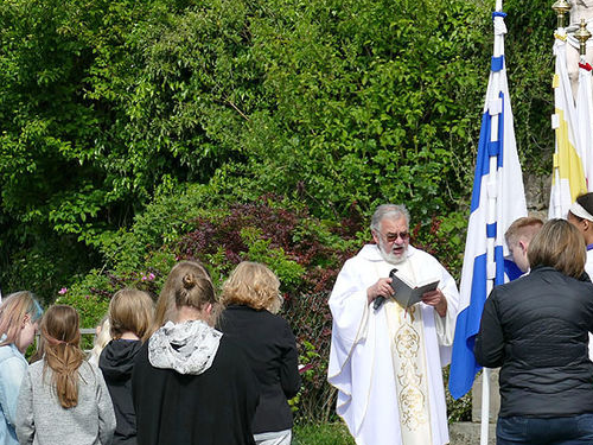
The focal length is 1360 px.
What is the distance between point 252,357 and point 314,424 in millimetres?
4671

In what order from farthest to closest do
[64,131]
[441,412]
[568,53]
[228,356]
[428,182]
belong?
[64,131] > [428,182] > [568,53] > [441,412] > [228,356]

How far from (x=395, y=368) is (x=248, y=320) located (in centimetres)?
231

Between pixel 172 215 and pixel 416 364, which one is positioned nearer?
pixel 416 364

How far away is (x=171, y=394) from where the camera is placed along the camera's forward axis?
623 cm

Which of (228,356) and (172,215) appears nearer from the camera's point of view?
(228,356)

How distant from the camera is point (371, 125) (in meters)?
13.0

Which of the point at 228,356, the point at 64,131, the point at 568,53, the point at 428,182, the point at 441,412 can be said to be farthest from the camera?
the point at 64,131

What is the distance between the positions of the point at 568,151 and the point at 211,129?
5526 millimetres

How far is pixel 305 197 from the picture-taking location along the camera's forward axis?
13.2m

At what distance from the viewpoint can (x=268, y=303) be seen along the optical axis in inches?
267

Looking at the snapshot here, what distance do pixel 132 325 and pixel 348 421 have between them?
2.35 meters

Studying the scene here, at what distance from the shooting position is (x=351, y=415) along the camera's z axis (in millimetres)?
8701

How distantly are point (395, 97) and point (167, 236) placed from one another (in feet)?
8.49

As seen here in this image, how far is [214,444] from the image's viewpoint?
6.18 metres

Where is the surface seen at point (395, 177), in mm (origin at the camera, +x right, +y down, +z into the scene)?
(938, -426, 12927)

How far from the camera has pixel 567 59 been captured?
420 inches

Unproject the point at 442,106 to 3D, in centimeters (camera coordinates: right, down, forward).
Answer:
(140, -111, 1309)

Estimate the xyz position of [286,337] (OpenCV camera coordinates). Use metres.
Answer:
(-0.05, 0.57, 6.73)

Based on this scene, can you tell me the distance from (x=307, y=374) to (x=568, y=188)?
2975 mm

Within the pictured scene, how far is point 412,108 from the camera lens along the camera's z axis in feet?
43.1

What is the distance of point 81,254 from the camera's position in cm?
1675

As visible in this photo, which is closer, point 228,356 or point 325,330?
point 228,356
